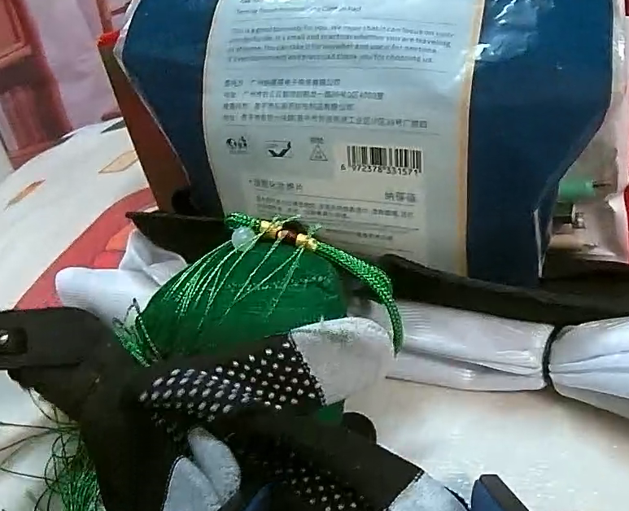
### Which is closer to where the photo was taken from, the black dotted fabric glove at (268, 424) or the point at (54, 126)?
The black dotted fabric glove at (268, 424).

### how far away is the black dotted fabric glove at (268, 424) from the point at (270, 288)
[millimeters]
44 millimeters.

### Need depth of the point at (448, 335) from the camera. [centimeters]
20.0 centimeters.

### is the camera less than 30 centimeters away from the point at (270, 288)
Yes.

